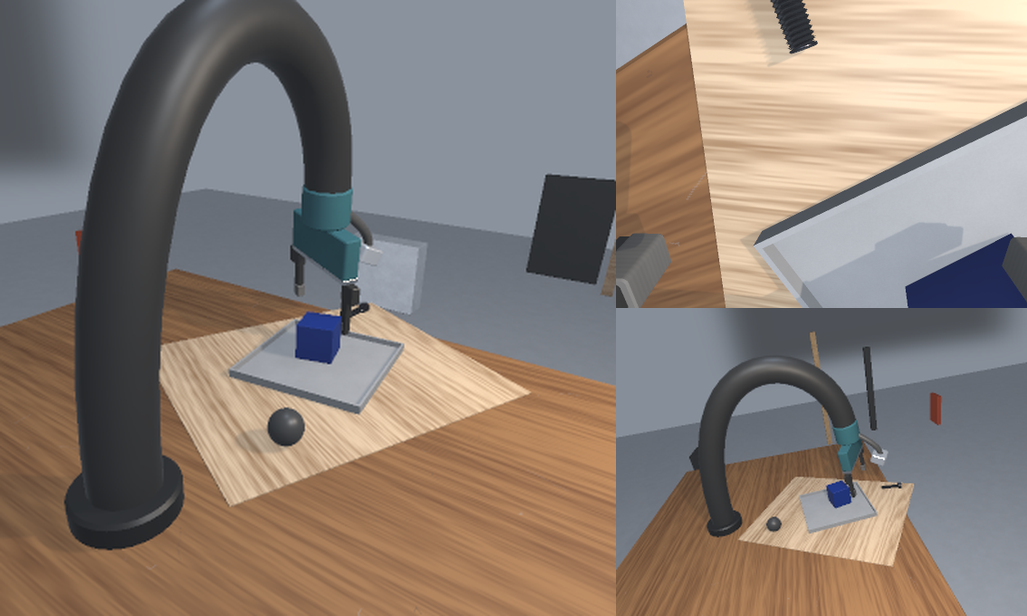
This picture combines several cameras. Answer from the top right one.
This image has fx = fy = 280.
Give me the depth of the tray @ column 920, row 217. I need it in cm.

11.0

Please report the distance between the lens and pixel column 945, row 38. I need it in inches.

3.5

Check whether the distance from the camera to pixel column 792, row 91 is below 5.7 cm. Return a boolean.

false

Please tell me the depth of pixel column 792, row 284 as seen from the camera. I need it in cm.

12.5

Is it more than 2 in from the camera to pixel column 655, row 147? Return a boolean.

true

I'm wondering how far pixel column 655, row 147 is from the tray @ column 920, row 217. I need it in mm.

115

